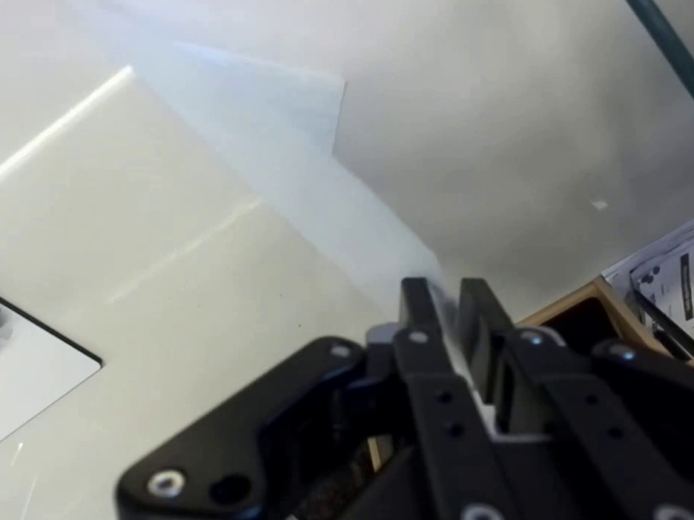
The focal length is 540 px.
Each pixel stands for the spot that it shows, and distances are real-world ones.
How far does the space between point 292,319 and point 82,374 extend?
18.3 cm

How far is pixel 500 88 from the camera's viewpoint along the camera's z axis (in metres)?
0.357

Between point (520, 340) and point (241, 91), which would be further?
point (241, 91)

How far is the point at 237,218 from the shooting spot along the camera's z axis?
391 mm

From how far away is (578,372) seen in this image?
0.355 ft

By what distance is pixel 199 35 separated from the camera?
31.8 cm

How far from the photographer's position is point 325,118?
1.167 feet

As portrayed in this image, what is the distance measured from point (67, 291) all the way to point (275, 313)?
0.158 metres

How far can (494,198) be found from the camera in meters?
0.407

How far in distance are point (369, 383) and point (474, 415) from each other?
0.103ft

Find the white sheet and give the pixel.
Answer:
(339, 207)

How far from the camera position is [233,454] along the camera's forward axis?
0.293ft

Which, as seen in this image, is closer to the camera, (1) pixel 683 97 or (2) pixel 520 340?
(2) pixel 520 340

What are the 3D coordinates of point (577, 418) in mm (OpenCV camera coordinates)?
(39, 27, 93)

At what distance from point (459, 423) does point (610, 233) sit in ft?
1.334

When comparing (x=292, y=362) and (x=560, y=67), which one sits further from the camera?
(x=560, y=67)

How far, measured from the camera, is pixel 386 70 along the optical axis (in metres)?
0.341

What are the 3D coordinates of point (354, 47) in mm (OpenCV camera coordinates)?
(4, -130, 331)
